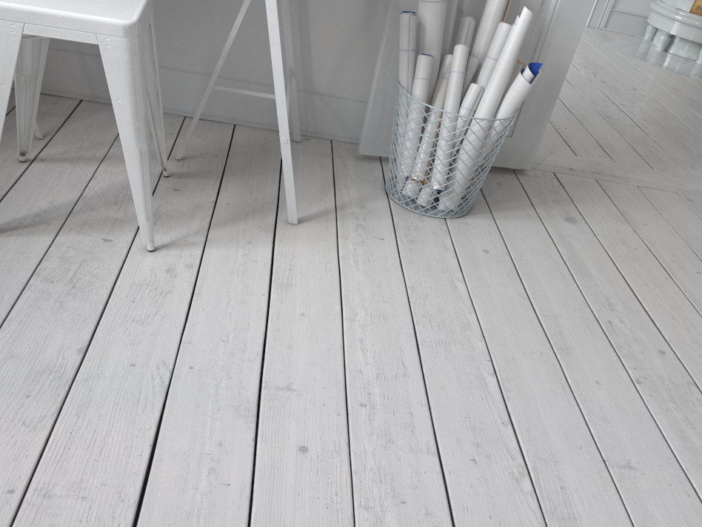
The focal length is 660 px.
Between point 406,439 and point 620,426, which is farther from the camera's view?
point 620,426

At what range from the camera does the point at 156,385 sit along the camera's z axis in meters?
1.26

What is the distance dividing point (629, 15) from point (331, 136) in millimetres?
3899

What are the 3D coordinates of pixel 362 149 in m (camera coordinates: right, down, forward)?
(0.04, -0.39, 2.25)

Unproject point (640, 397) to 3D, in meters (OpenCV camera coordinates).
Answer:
(0.66, 0.31, 1.51)

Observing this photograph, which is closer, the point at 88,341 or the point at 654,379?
the point at 88,341

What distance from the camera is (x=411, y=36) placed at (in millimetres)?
1875

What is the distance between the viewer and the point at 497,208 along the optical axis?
2175 mm

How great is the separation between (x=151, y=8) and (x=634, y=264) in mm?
1564

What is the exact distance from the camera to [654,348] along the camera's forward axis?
168cm

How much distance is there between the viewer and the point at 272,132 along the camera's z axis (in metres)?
2.33

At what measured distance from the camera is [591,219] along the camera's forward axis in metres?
2.25

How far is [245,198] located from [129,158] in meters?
0.47

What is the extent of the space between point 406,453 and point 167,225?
880 millimetres

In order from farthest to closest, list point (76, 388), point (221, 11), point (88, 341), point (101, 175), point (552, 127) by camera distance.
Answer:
point (552, 127) > point (221, 11) > point (101, 175) > point (88, 341) > point (76, 388)

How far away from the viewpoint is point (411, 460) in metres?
1.22

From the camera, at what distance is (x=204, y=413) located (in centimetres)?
122

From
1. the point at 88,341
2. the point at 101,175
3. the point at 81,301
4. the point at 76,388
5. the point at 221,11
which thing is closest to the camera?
the point at 76,388

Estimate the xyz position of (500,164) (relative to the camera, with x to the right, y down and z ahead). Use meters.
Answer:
(0.55, -0.36, 2.40)

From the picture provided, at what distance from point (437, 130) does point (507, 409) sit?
828 mm

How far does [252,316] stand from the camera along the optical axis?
1479 mm

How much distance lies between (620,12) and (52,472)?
5.37 meters

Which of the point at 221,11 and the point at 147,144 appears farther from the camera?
the point at 221,11
